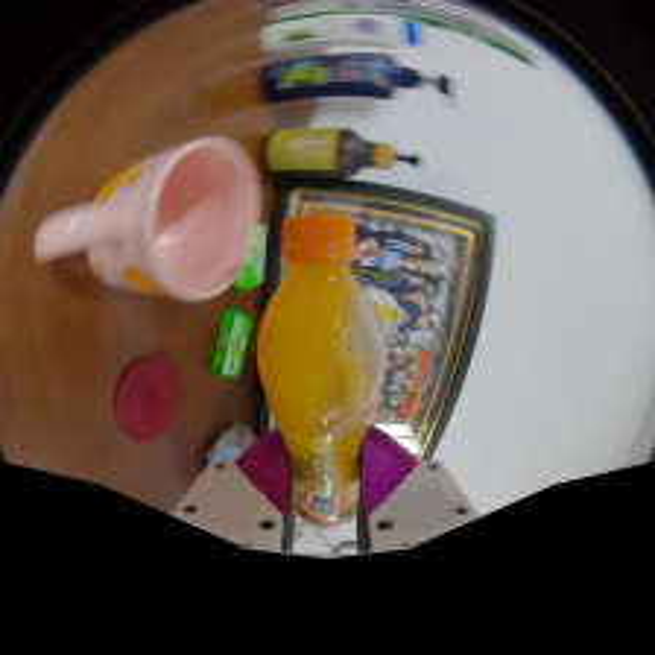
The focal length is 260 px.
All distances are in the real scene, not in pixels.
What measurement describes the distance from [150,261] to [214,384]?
0.252 meters

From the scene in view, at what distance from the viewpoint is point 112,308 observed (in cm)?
14.1

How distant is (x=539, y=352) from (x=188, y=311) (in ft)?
2.086

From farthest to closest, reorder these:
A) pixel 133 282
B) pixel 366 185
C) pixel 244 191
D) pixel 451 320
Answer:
pixel 451 320, pixel 366 185, pixel 244 191, pixel 133 282

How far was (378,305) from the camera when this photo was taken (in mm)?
387

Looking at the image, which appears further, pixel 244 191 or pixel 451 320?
pixel 451 320

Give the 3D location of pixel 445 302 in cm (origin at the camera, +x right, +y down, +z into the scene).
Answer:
(19.0, -3.8, 38.5)

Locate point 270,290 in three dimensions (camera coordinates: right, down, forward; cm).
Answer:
(-9.0, -5.4, 38.4)

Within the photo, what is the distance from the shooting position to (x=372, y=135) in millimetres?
380

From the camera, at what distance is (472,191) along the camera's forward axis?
0.373 meters

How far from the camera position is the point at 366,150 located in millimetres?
260

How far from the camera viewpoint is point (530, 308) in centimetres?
39.7

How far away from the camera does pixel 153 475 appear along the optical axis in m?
0.186

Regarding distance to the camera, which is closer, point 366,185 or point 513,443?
point 366,185

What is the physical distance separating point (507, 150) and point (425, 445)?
25.39 inches

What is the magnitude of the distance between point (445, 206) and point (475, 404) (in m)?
0.398

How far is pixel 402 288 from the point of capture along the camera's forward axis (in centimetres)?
38.0
